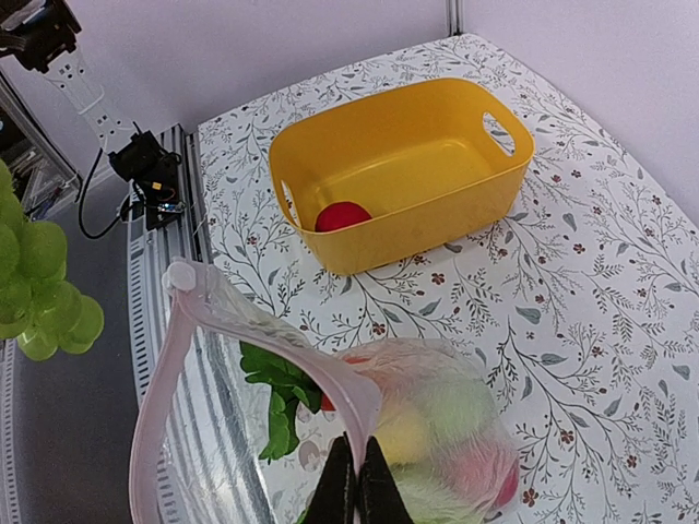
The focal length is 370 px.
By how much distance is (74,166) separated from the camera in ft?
2.324

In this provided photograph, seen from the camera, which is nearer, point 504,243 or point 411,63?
point 504,243

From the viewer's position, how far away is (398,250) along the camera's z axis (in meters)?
0.437

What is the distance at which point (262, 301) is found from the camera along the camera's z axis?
47.6cm

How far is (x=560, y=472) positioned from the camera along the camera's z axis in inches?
11.88

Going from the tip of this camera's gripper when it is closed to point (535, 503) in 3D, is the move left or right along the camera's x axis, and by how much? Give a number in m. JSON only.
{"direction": "right", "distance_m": 0.187}

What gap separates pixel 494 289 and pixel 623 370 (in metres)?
0.191

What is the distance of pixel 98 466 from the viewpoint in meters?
0.378

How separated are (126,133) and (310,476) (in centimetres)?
54.4

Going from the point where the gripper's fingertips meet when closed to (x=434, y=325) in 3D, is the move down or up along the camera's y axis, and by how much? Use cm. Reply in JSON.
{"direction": "down", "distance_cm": 2.4}

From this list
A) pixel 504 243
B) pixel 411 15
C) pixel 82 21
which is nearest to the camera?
pixel 504 243

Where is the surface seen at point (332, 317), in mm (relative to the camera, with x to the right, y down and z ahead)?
(-22, 70, 447)

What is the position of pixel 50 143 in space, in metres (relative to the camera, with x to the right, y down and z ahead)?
(-0.691, -0.267, 0.634)

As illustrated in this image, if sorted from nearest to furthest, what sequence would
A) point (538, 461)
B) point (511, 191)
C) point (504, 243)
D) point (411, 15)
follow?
1. point (538, 461)
2. point (511, 191)
3. point (504, 243)
4. point (411, 15)

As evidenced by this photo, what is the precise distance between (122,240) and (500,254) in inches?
24.67

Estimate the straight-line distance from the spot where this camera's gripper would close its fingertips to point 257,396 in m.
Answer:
0.352

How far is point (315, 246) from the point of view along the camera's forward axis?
399mm

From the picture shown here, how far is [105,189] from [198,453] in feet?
2.039

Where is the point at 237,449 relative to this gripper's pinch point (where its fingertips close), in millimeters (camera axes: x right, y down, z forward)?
(-132, 166, 284)

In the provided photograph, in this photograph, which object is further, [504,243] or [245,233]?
[245,233]

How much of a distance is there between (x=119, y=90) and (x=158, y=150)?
0.265 meters

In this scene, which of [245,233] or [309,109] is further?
[309,109]

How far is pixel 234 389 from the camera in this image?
41.8cm

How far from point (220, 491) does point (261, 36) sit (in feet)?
2.689

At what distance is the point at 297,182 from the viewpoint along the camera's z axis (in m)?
0.515

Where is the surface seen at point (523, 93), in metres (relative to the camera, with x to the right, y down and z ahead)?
(0.334, -0.321, 0.618)

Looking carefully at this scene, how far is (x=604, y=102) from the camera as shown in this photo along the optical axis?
20.33 inches
